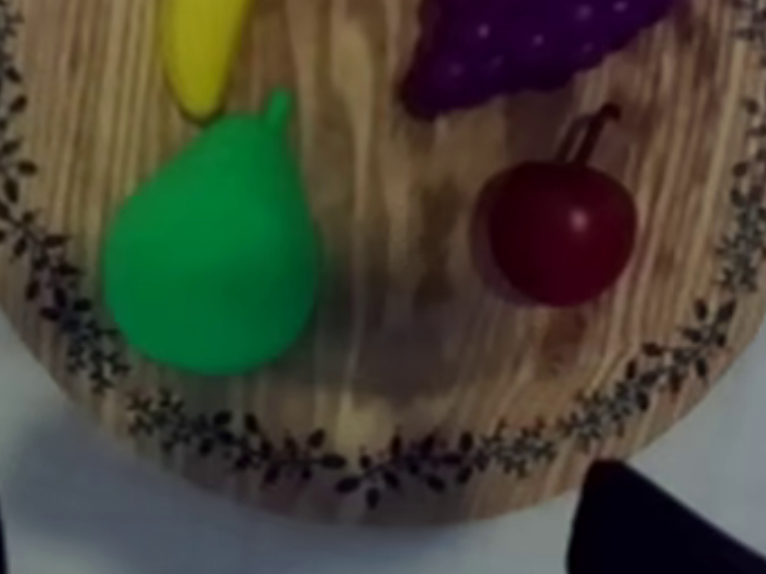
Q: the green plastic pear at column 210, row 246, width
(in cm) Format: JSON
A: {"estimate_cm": 6.7}
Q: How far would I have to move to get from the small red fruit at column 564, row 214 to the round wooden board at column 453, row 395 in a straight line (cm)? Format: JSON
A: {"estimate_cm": 8.6}
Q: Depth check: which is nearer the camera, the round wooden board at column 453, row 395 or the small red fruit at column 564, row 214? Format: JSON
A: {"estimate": "small red fruit"}
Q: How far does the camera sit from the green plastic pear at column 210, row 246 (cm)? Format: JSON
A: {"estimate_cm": 25.8}
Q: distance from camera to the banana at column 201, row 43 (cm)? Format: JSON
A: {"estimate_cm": 27.2}
